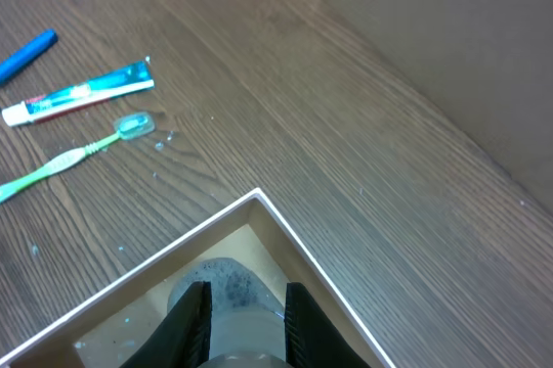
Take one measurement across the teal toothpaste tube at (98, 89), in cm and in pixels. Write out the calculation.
Actual span ≈ 14.7 cm
Endpoints: (5, 121), (149, 73)
Span in the image = √((149 - 5)² + (121 - 73)²) = 152 px
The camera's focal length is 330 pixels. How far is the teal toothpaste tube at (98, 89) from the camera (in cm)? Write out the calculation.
Depth = focal length · actual span / span in the image = 330 · 14.7 / 152 = 31.9 cm
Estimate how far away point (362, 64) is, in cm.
39.3
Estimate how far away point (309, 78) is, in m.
0.382
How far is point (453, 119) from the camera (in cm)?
37.2
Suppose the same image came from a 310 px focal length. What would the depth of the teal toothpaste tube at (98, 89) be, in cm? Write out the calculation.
Depth = focal length · actual span / span in the image = 310 · 14.7 / 152 = 30.0 cm
